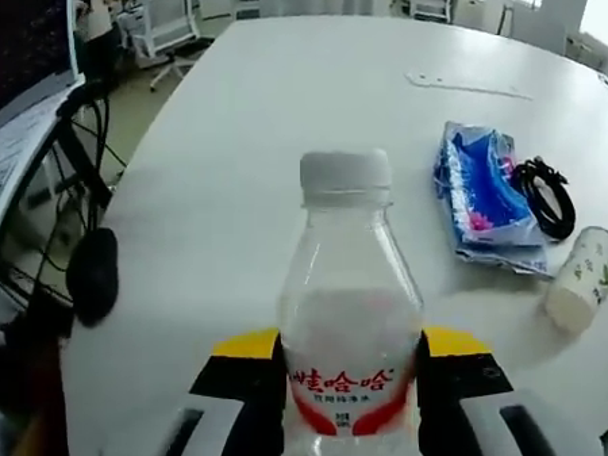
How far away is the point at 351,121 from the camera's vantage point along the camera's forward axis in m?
0.357

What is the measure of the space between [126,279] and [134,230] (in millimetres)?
58

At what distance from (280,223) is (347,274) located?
0.181m

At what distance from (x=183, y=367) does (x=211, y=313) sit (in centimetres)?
5.1

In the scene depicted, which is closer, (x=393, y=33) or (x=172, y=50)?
(x=393, y=33)

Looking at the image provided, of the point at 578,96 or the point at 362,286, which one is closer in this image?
the point at 362,286

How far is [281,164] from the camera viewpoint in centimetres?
31.2

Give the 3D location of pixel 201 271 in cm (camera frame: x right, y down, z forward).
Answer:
(-9.0, 3.8, 23.8)

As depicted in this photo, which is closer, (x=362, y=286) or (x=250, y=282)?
(x=362, y=286)

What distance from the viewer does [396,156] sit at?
310mm

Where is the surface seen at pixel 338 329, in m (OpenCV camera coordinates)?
(0.010, 0.031, 0.084)

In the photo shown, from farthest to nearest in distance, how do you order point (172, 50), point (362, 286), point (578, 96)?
point (172, 50) → point (578, 96) → point (362, 286)

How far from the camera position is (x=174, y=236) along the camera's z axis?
262mm

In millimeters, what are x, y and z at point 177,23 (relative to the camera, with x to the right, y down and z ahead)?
(-1249, -1779, 1917)

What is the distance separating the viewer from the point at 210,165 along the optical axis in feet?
1.049

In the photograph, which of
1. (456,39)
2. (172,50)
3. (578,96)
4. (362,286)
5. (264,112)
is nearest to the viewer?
(362,286)

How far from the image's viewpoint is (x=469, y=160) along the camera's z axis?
0.831 feet

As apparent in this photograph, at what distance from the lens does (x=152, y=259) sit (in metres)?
0.247

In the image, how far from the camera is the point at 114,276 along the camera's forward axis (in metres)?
0.228

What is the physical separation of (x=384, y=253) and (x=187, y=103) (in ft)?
1.516

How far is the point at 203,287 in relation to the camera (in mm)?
229

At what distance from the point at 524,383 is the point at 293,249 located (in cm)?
22.7

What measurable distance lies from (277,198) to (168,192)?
13.2cm
